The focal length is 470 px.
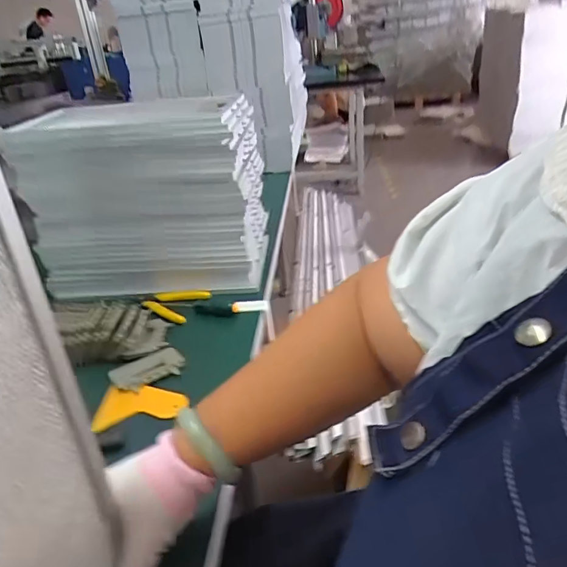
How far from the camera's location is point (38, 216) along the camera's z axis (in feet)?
2.362

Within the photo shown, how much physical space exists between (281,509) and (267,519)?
18 mm

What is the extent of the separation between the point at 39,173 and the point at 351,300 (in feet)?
1.816

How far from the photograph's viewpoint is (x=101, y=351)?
0.607 meters

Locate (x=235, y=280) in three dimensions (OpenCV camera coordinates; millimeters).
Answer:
(-76, -5, 735)

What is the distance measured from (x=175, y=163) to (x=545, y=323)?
558 mm

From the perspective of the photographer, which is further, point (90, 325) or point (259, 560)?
point (90, 325)

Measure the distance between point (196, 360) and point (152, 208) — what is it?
0.250 meters

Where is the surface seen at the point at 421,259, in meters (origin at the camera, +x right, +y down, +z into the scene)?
(0.086, -0.015, 0.294)

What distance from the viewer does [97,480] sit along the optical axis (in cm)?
31.6

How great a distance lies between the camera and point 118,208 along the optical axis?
2.329ft

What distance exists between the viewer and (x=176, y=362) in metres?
0.594

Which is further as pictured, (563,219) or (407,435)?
(407,435)

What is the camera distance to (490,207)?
0.254 meters

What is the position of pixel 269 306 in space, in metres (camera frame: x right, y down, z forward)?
(-0.021, 0.034, 0.703)

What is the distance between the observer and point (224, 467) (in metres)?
0.375

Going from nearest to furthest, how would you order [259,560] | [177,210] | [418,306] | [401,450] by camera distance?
[401,450], [418,306], [259,560], [177,210]

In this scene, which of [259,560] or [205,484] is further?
[259,560]

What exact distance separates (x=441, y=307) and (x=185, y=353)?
1.360 feet

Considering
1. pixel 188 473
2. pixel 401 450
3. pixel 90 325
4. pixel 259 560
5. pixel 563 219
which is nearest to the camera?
pixel 563 219

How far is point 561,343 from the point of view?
0.191m

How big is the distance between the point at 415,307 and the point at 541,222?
8.9 centimetres

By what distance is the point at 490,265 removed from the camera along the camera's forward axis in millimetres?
238
